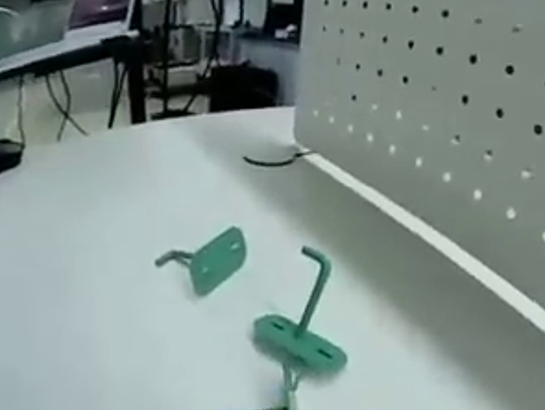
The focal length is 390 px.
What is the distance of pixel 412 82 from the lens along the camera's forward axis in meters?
0.241

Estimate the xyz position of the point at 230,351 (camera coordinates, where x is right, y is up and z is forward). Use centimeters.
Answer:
(-2.0, -6.4, 16.3)

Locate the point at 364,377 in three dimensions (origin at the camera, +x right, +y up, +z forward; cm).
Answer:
(3.9, -7.3, 15.1)

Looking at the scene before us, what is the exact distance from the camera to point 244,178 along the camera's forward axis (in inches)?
13.03

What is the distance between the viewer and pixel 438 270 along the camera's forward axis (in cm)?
22.2

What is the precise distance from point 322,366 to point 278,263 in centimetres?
8.3

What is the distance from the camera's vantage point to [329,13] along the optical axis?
0.303 meters

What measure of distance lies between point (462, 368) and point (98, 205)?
26.9cm

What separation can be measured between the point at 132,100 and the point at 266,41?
1.931m

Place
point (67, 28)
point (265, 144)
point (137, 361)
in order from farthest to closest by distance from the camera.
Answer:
point (67, 28), point (265, 144), point (137, 361)

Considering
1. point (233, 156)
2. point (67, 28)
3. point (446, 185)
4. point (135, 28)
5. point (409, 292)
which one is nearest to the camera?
point (409, 292)

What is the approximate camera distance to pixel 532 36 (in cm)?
15.6

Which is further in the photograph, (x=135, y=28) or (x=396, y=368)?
(x=135, y=28)

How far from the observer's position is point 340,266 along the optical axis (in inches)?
8.80

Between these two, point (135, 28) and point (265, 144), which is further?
point (135, 28)

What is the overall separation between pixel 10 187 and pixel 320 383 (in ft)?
1.111

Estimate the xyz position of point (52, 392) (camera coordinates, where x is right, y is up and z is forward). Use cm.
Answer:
(-9.7, -7.6, 13.4)

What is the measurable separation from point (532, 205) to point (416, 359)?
0.105 meters

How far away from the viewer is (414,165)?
254mm

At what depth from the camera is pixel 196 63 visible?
14.442 ft

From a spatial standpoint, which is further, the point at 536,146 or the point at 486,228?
the point at 486,228

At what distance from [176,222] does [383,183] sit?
0.153 m

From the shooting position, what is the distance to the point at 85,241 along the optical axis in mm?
239
